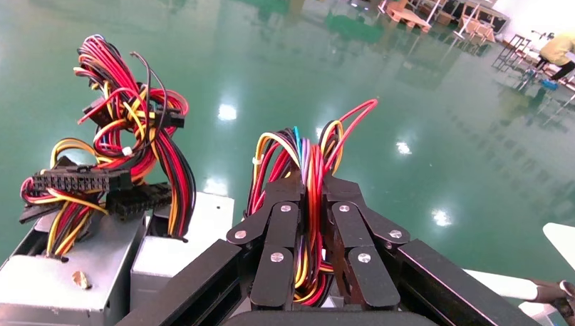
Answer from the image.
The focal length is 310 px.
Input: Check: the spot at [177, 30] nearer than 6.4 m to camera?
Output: Yes.
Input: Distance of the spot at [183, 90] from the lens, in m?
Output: 2.053 m or so.
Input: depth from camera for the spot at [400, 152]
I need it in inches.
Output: I'd say 88.7 in.
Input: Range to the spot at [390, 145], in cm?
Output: Its depth is about 227.9 cm.
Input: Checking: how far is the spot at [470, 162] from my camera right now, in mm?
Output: The camera is 2435 mm from the spot at [470, 162].
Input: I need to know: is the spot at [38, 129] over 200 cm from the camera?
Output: No.
